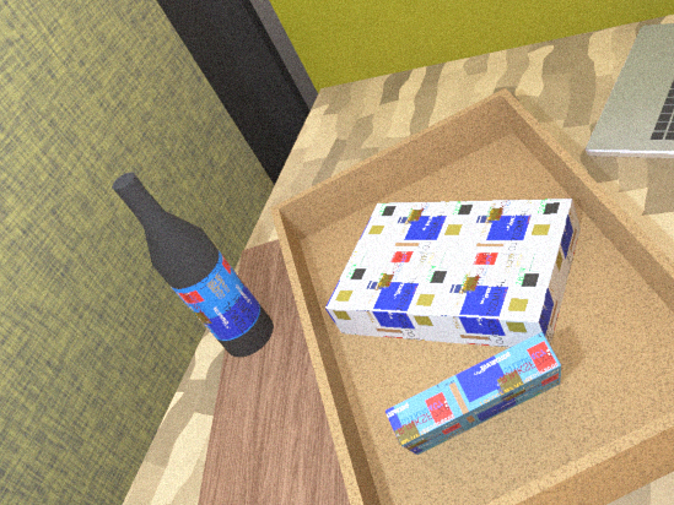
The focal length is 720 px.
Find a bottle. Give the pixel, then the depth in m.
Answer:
[198,272], 0.908 m

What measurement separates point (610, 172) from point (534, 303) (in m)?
0.287

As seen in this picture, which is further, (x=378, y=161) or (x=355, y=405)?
(x=378, y=161)

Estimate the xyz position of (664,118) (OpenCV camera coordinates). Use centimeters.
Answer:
(45.7, -18.7, 96.8)

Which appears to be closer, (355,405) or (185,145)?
(355,405)

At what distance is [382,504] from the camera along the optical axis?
29.95 inches

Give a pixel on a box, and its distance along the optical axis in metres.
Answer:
(459, 271), 0.867 metres

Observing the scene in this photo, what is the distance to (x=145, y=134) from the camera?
1.387 metres

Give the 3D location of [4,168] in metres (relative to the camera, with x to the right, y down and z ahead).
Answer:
(-0.499, -0.127, 1.118)

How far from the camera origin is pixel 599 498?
65.2 cm

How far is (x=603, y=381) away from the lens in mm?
746

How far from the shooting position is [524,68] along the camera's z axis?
1.219 meters

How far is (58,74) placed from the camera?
1.221 m

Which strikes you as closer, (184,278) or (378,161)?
(184,278)

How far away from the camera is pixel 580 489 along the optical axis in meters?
0.634

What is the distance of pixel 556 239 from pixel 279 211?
1.412 ft

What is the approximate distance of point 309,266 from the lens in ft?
3.552

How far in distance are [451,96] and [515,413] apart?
664mm

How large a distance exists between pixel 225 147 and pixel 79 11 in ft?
1.403
